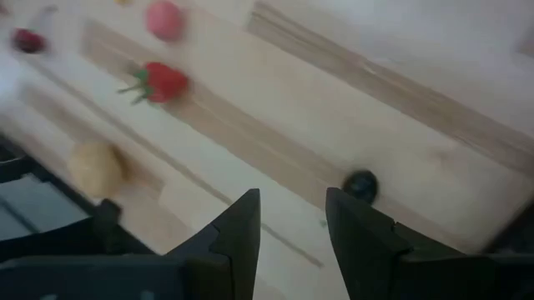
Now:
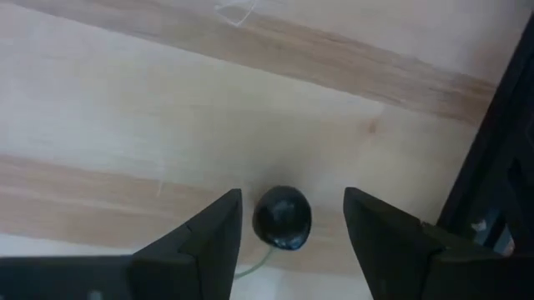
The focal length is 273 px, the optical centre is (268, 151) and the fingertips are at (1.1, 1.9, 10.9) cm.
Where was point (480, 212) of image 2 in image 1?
[514, 246]
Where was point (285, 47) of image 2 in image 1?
[398, 91]
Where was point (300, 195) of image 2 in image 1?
[375, 179]
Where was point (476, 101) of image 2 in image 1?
out of view
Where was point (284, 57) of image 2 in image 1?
[394, 97]
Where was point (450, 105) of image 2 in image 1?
[517, 159]
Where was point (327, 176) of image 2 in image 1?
[399, 177]
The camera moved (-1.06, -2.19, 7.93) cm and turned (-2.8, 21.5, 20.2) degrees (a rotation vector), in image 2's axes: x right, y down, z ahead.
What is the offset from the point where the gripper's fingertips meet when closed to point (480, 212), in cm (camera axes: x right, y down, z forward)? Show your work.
Match in image 1: (514, 246)
Lens distortion: small
Without the rotation = (514, 246) rotated by (2.8, -21.5, -20.2) degrees = (381, 158)
Shift in x = 381 - 480 = -99 px
Pixels from centre = 381 - 268 = 113 px
Depth = (focal length × move right - pixels from centre × move ahead) / shift = (273 × (-1.06) - 113 × 7.93) / (-99) = (-289.38 - 896.09) / (-99) = -1185.47 / (-99) = 12.0 cm
Right of the camera ≈ 9.5 cm
Down from the camera ≈ 2.7 cm
Offset = (right, down, depth) - fingertips = (9.5, 2.7, 12.0) - (1.1, 1.9, 10.9) = (8.4, 0.8, 1.1) cm
Between the fingers? no
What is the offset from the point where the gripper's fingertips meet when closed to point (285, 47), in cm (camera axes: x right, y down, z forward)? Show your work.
Match in image 1: (398, 91)
Lens distortion: small
Without the rotation = (398, 91) rotated by (2.8, -21.5, -20.2) degrees = (262, 61)
Shift in x = 262 - 285 = -23 px
Pixels from centre = 262 - 268 = -6 px
Depth = (focal length × move right - pixels from centre × move ahead) / shift = (273 × (-1.06) - (-6) × 7.93) / (-23) = (-289.38 - (-47.58)) / (-23) = -241.8 / (-23) = 10.5 cm
Right of the camera = (x - centre x) × depth / focal length = (285 - 268) × 10.5 / 273 = 0.7 cm
Down from the camera = (y - centre y) × depth / focal length = (47 - 151) × 10.5 / 273 = -4.0 cm
Offset = (right, down, depth) - fingertips = (0.7, -4.0, 10.5) - (1.1, 1.9, 10.9) = (-0.4, -5.9, -0.4) cm
Between the fingers? no
